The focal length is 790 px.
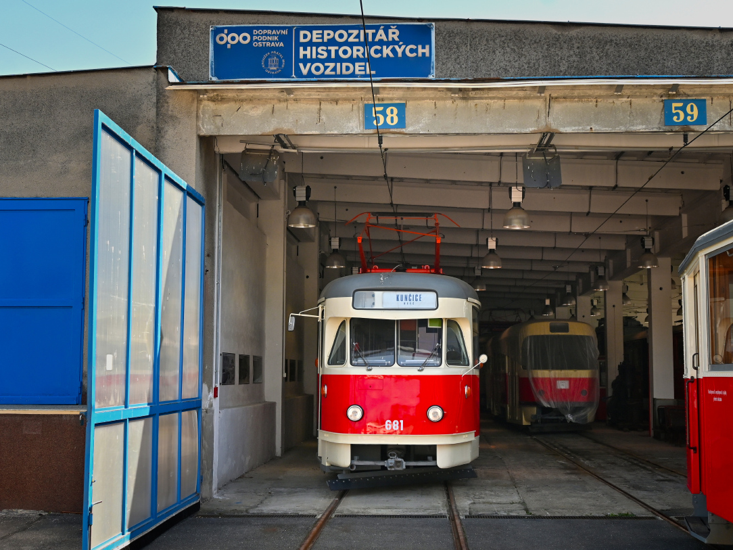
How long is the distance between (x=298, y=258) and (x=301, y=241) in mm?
407

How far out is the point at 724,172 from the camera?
572 inches

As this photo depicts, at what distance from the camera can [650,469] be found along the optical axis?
1244cm

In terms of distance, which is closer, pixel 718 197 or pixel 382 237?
pixel 718 197

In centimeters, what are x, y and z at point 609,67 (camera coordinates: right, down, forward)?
(291, -249, 943)

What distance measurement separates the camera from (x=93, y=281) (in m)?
5.85

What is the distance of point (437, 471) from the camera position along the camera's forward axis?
10.2 m

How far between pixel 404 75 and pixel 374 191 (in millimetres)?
7018

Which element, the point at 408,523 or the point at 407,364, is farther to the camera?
the point at 407,364

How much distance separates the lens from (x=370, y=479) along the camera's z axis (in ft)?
32.5

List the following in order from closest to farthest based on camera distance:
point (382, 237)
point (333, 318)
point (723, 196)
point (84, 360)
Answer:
point (84, 360) → point (333, 318) → point (723, 196) → point (382, 237)

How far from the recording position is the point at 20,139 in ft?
29.4

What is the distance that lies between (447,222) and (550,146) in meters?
9.27

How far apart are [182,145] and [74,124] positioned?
3.92ft

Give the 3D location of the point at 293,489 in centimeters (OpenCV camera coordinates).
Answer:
(-95, 281, 1044)

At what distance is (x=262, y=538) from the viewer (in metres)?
7.40

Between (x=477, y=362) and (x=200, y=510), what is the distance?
13.1 ft

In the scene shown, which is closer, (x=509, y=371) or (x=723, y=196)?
(x=723, y=196)

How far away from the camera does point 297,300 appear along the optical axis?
57.2 ft

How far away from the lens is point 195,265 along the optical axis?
879cm

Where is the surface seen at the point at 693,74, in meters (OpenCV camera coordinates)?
(3.93, -2.41, 9.43)

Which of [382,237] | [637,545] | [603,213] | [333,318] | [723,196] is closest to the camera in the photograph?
[637,545]

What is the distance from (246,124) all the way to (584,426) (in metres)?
15.7
